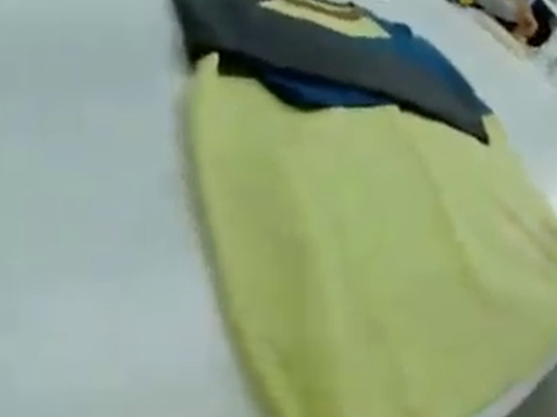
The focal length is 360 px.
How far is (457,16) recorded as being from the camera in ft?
2.719

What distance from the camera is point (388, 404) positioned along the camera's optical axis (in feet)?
0.431

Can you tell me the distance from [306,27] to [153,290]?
0.889 ft

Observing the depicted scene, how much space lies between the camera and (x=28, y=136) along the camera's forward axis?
15.1 centimetres

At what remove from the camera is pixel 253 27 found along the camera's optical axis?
10.15 inches

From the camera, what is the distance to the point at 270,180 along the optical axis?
0.587ft

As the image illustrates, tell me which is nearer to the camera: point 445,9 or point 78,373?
point 78,373

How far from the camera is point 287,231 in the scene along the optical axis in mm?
165

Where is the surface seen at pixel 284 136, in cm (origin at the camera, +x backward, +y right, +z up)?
(-20.1, 0.3, 4.1)

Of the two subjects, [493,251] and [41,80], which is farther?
[493,251]

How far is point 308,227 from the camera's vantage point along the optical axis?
17.0 centimetres

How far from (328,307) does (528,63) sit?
137.6 cm

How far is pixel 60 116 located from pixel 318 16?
27.8 centimetres

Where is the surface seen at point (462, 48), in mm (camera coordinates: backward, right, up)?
(-554, 324, 310)

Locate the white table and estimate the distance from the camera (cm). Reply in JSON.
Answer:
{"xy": [0, 212], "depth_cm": 12.4}

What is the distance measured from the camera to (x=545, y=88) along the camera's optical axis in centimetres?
85.4

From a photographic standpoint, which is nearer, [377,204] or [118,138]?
[118,138]

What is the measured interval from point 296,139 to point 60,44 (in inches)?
7.08

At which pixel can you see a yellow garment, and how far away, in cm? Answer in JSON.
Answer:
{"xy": [374, 246], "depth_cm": 17.9}
